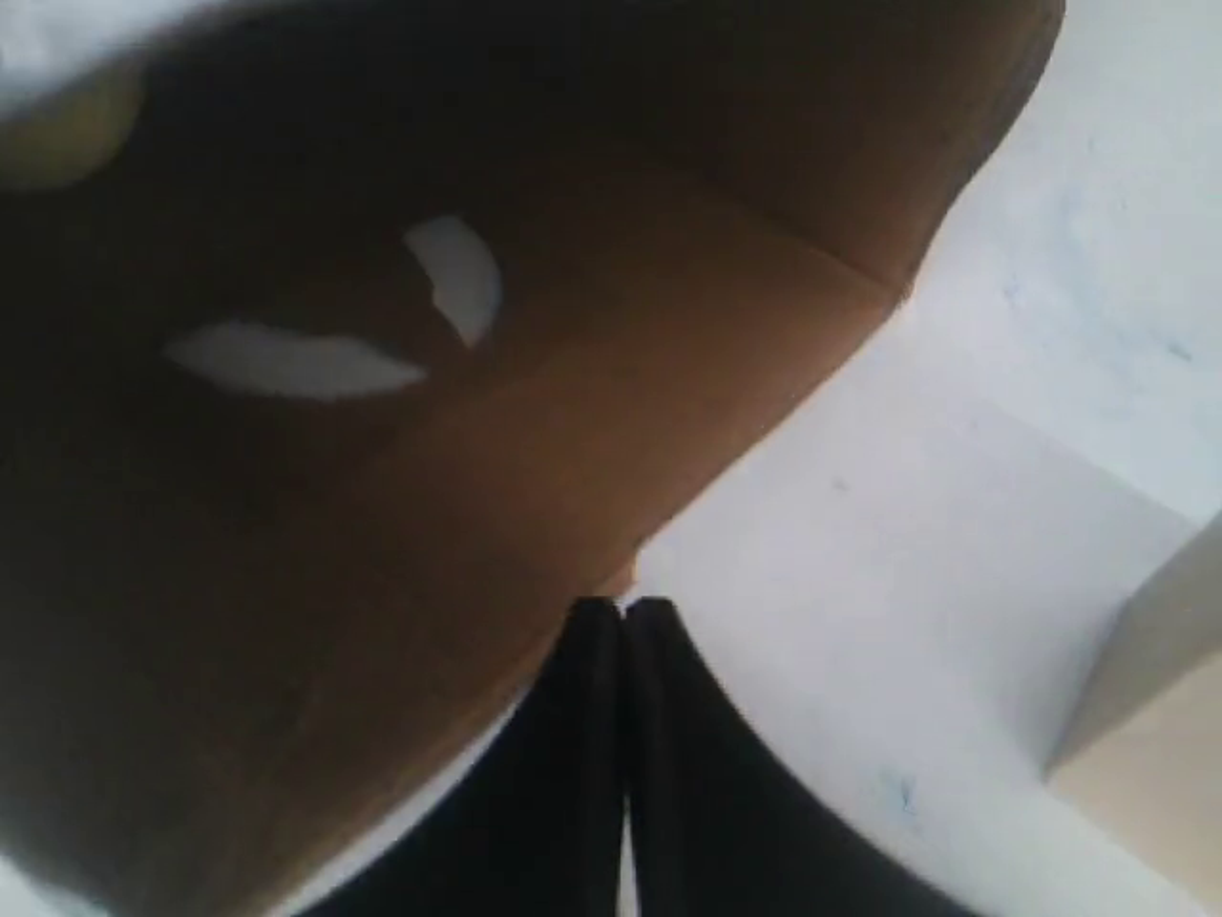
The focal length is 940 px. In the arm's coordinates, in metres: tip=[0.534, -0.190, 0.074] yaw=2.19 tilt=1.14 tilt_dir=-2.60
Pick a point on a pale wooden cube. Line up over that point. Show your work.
Pale wooden cube: at (1156, 755)
Spot straight below the gripper: (568, 812)
Offset right in the image ≈ 0.090 m
Offset up in the image ≈ 0.005 m
Image right, in the arm's axes = (cos(yaw), sin(yaw)) = (cos(2.19), sin(2.19)) = (-0.580, 0.814)
Image up, in the arm's axes = (-sin(yaw), cos(yaw)) = (-0.814, -0.580)
Move = offset right × image right + offset up × image up = 0.090 × (-0.580, 0.814) + 0.005 × (-0.814, -0.580) = (-0.056, 0.070) m
Target = tip + move = (0.534, -0.190) + (-0.056, 0.070) = (0.478, -0.120) m
Distance to move = √((-0.056)² + 0.070²) = 0.090 m
Lined up before moving (within 0.02 m)? 0.090 ≥ 0.02, so no
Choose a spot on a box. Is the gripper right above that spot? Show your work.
Box: at (480, 516)
Spot straight below the gripper: (568, 812)
Offset right in the image ≈ -0.020 m
Offset up in the image ≈ 0.055 m
Image right, in the arm's axes = (cos(yaw), sin(yaw)) = (cos(2.19), sin(2.19)) = (-0.580, 0.814)
Image up, in the arm's axes = (-sin(yaw), cos(yaw)) = (-0.814, -0.580)
Move = offset right × image right + offset up × image up = -0.020 × (-0.580, 0.814) + 0.055 × (-0.814, -0.580) = (-0.033, -0.048) m
Target = tip + move = (0.534, -0.190) + (-0.033, -0.048) = (0.501, -0.238) m
Distance to move = √((-0.033)² + (-0.048)²) = 0.058 m
Lined up (within 0.02 m)? 0.058 ≥ 0.02, so no
